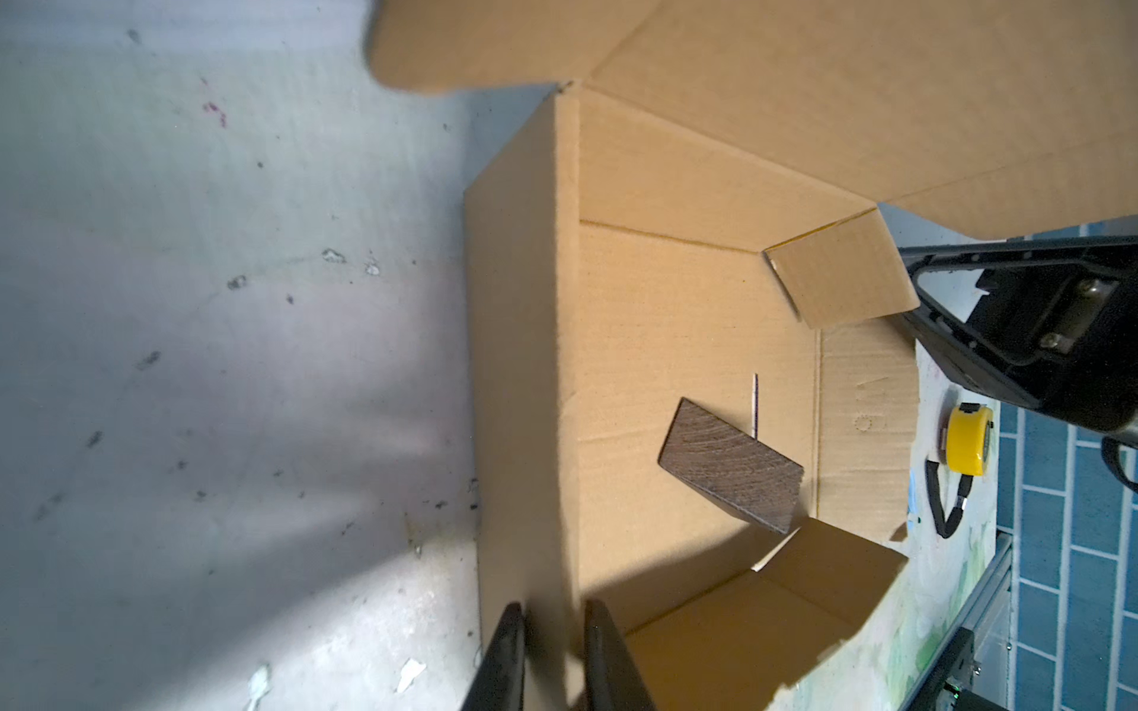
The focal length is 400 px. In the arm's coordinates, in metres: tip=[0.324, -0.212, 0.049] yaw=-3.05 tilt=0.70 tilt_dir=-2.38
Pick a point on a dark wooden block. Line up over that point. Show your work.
Dark wooden block: at (709, 455)
Spot straight below the gripper: (497, 570)
Gap right in the image: about 0.094 m
Gap up in the image: about 0.021 m
Image right, in the arm's axes = (cos(yaw), sin(yaw)) = (cos(-3.05), sin(-3.05)) = (-0.996, -0.091)
Image up, in the arm's axes = (-sin(yaw), cos(yaw)) = (0.091, -0.996)
Move = gap right * image right + gap up * image up = 0.094 * (-0.996, -0.091) + 0.021 * (0.091, -0.996) = (-0.092, -0.029) m
New position = tip + move = (0.324, -0.212) + (-0.092, -0.029) = (0.232, -0.241) m
Distance to move = sqrt((-0.092)^2 + (-0.029)^2) = 0.096 m
Lined up before moving (within 0.02 m)? 0.096 >= 0.02, so no
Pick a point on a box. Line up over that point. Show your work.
Box: at (685, 262)
Spot straight below the gripper: (497, 570)
Gap right in the image: about 0.083 m
Gap up in the image: about 0.094 m
Image right, in the arm's axes = (cos(yaw), sin(yaw)) = (cos(-3.05), sin(-3.05)) = (-0.996, -0.091)
Image up, in the arm's axes = (-sin(yaw), cos(yaw)) = (0.091, -0.996)
Move = gap right * image right + gap up * image up = 0.083 * (-0.996, -0.091) + 0.094 * (0.091, -0.996) = (-0.074, -0.101) m
New position = tip + move = (0.324, -0.212) + (-0.074, -0.101) = (0.250, -0.313) m
Distance to move = sqrt((-0.074)^2 + (-0.101)^2) = 0.125 m
Lined up before moving (within 0.02 m)? 0.125 >= 0.02, so no
